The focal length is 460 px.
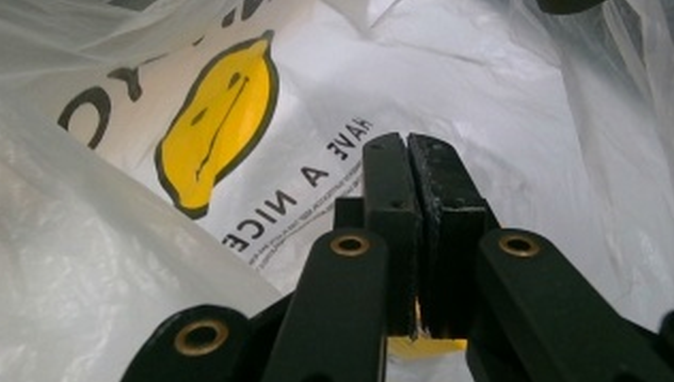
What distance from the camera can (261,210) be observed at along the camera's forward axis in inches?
11.92

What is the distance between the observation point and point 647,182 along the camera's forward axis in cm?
37.5

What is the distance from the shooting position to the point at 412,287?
0.08 metres

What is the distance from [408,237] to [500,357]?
23mm

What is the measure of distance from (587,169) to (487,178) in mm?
95

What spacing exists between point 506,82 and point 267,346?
0.37 metres

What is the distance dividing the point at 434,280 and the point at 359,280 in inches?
0.86

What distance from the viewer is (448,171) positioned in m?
0.09

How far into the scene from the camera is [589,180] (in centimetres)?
36.8

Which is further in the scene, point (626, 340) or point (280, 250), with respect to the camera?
point (280, 250)

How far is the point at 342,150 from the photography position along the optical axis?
32.4 cm

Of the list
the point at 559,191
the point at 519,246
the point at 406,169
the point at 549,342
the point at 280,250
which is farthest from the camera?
the point at 559,191

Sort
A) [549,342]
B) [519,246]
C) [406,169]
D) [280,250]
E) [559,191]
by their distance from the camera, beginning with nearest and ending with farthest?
1. [549,342]
2. [519,246]
3. [406,169]
4. [280,250]
5. [559,191]

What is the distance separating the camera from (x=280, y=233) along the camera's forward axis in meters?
0.30

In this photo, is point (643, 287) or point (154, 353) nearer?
point (154, 353)

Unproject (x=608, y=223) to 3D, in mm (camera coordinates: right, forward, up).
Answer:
(215, 357, -25)

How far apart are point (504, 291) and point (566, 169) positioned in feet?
1.15

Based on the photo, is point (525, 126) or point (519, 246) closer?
point (519, 246)

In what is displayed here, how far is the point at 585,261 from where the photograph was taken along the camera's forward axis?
341mm

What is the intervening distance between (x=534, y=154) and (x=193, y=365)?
0.36 metres

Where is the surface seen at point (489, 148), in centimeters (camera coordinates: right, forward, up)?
(12.1, 36.1, 3.4)

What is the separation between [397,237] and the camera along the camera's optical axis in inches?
3.15

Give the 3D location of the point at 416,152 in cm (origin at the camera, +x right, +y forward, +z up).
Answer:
(1.8, 10.4, 0.9)
